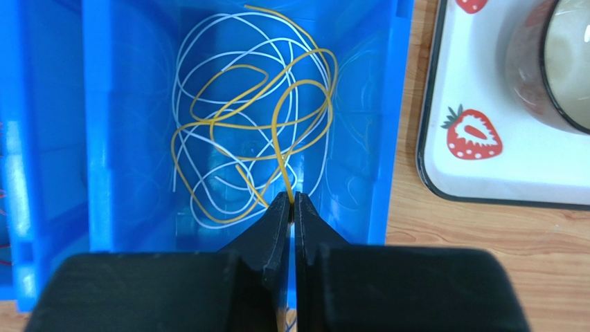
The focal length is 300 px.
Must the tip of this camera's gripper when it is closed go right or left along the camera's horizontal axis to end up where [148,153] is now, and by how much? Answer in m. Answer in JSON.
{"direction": "left", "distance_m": 0.090}

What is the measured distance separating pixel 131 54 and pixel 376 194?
14.9 cm

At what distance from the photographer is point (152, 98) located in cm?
19.0

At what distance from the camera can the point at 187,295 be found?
0.110 ft

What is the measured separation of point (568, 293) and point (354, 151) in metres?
0.328

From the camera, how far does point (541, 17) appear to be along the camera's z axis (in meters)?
0.205

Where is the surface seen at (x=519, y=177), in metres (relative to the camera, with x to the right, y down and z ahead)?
(0.222, 0.013, 0.287)

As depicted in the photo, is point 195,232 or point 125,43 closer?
point 125,43

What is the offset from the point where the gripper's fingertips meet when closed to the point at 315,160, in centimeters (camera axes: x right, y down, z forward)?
(2.1, -2.0, 11.0)

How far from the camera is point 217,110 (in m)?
0.247

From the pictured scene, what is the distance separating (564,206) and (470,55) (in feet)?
0.592

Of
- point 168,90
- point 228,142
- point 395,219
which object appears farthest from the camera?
point 395,219

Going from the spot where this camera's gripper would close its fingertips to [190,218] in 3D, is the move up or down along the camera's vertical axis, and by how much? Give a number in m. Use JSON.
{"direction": "down", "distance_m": 0.030}

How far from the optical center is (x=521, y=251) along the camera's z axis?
1.004 feet

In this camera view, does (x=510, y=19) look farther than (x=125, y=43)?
Yes

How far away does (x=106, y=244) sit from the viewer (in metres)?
0.145

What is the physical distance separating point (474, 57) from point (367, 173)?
7.22 inches

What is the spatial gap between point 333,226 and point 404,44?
0.435 ft

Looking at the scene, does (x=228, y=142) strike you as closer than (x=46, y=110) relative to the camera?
No

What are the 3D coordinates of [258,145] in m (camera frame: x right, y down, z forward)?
(-0.028, -0.016, 0.254)

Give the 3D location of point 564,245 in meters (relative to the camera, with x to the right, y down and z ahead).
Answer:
(0.287, 0.086, 0.311)

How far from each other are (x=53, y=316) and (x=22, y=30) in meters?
0.157

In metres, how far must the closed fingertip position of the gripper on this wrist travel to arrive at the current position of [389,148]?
0.058

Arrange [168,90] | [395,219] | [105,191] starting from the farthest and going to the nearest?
[395,219], [168,90], [105,191]

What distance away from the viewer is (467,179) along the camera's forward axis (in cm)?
28.1

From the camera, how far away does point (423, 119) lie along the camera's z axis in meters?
0.255

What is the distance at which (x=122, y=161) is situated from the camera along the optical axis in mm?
152
